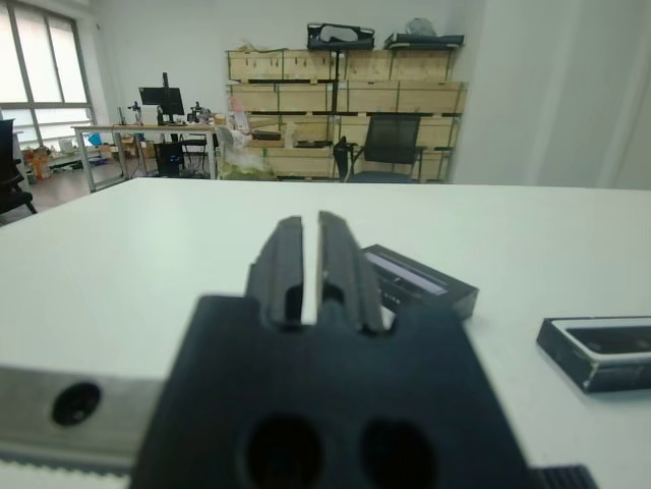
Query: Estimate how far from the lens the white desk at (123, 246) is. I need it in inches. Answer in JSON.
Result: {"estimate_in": 14.3}
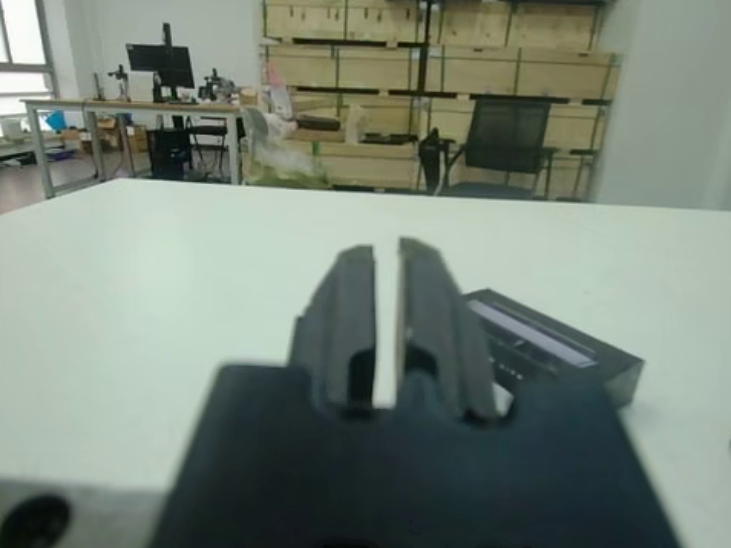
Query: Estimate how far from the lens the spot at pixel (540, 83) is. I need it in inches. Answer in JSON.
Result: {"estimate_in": 104.0}
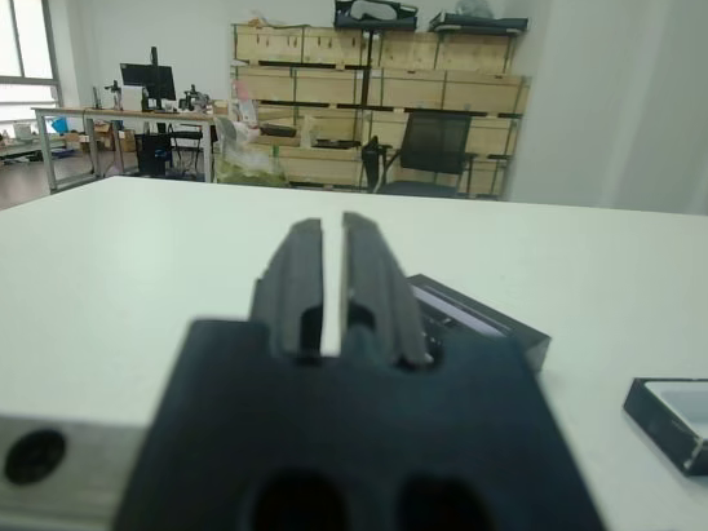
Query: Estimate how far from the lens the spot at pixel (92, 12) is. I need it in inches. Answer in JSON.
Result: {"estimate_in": 130.1}
